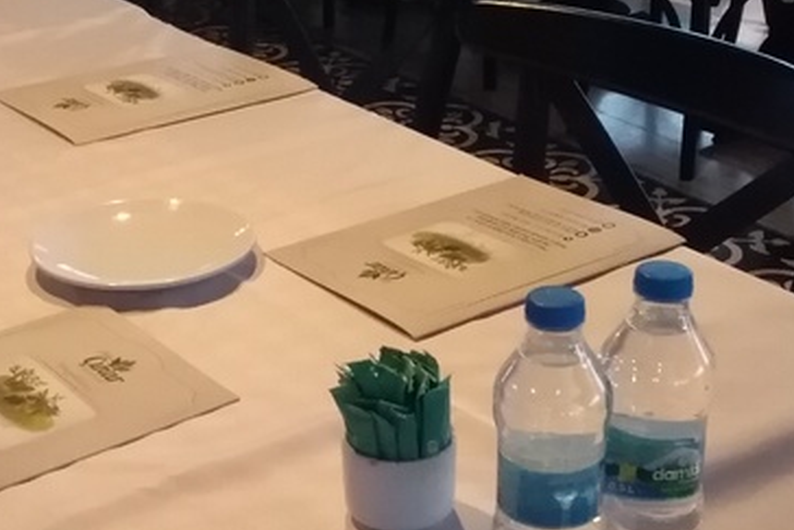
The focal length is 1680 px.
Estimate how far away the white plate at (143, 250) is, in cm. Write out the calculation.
Edge pixels: (31, 252), (254, 238)
True size ≈ 19.1 cm
Size in the image = √((254 − 31)² + (252 − 238)²) = 223 px
Distance = focal length × true size / size in the image = 1680 × 19.1 / 223 = 143.9 cm
